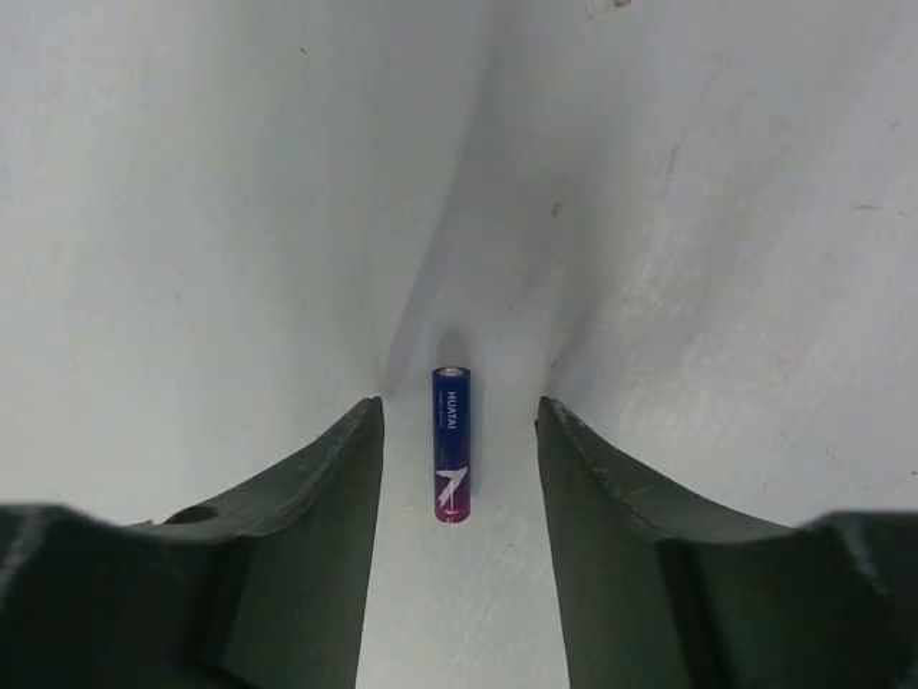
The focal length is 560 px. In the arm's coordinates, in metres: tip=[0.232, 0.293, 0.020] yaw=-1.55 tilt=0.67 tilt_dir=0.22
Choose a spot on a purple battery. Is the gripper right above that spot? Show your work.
Purple battery: at (451, 381)
Spot straight below the gripper: (461, 411)
Error right in the image ≈ -0.002 m
Error up in the image ≈ 0.009 m
Image right, in the arm's axes = (cos(yaw), sin(yaw)) = (cos(-1.55), sin(-1.55)) = (0.021, -1.000)
Image up, in the arm's axes = (-sin(yaw), cos(yaw)) = (1.000, 0.021)
Move = error right · image right + error up · image up = -0.002 · (0.021, -1.000) + 0.009 · (1.000, 0.021) = (0.009, 0.002) m
New position = tip + move = (0.232, 0.293) + (0.009, 0.002) = (0.241, 0.295) m
Distance to move = √(0.009² + 0.002²) = 0.009 m
Lined up (within 0.02 m)? 0.009 < 0.02, so yes
